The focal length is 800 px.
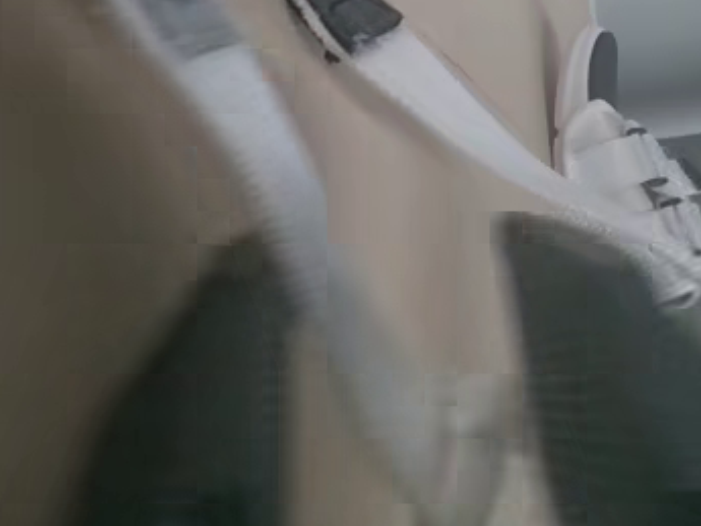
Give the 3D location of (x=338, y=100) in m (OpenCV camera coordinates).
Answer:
(-0.002, -0.030, 0.149)

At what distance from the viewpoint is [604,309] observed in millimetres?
76

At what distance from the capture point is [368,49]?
15.4 centimetres

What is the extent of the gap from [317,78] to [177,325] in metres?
0.08

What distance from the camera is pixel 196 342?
0.07 m

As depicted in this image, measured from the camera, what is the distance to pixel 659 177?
1.202 ft

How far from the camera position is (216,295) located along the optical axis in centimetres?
7.6

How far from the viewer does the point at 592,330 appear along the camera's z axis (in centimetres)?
7.6

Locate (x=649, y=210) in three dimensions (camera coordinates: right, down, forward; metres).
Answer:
(0.135, -0.024, 0.364)

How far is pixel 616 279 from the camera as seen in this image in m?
0.08

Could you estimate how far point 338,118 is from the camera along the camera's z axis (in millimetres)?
146
